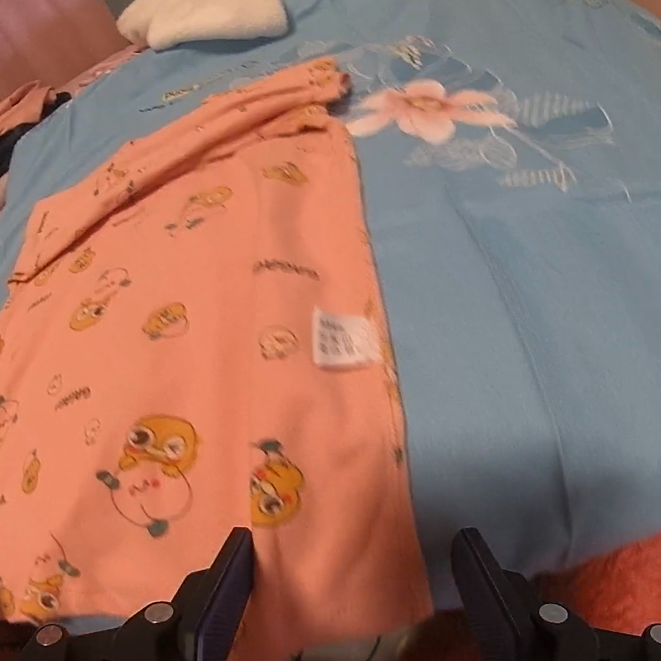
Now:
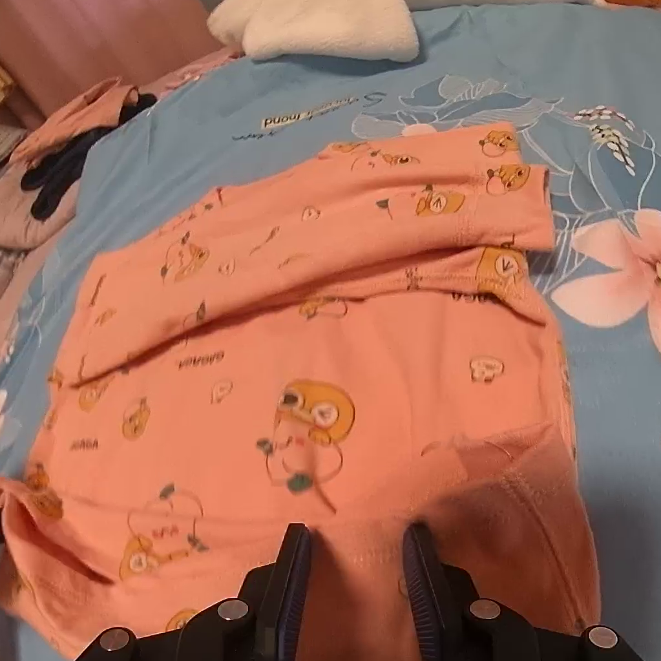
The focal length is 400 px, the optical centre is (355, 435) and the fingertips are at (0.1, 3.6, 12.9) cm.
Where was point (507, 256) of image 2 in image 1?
[312, 107]
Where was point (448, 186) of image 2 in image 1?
[284, 93]
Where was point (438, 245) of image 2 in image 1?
[271, 115]
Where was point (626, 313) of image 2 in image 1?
[382, 124]
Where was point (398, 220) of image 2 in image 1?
[249, 112]
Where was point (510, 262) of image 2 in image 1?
[314, 109]
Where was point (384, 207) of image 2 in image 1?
[244, 111]
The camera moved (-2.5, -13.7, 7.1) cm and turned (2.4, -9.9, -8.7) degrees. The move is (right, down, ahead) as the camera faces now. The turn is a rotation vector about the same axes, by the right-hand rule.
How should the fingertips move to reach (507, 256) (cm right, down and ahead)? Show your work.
Match in image 1: (312, 107)
Lens distortion: too large to triangulate
Depth ≈ 14.4 cm
Right of the camera ≈ 6.2 cm
Down from the camera ≈ -7.3 cm
Offset = (right, down, depth) − fingertips = (6.2, -7.3, 14.4) − (0.1, 3.6, 12.9) = (6.1, -10.9, 1.5) cm
Between the fingers? no
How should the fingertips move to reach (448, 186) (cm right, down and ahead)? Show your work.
Match in image 1: (284, 93)
Lens distortion: too large to triangulate
Depth ≈ 18.0 cm
Right of the camera ≈ 5.0 cm
Down from the camera ≈ -13.3 cm
Offset = (right, down, depth) − fingertips = (5.0, -13.3, 18.0) − (0.1, 3.6, 12.9) = (4.9, -16.9, 5.1) cm
Between the fingers? no
